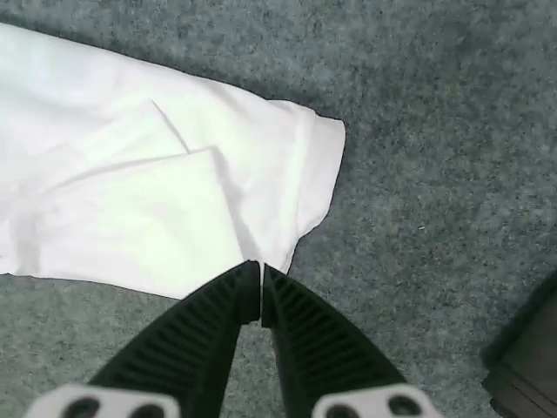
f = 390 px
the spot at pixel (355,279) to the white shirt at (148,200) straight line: 13.2 centimeters.
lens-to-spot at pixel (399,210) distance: 23.3 centimeters.
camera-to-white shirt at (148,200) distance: 22.8 centimeters.
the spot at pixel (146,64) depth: 21.3 centimeters.
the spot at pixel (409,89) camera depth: 22.1 centimeters.
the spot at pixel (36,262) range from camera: 23.1 centimeters.
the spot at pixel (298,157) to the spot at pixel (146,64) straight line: 9.6 centimeters.
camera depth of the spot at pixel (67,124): 21.8 centimeters.
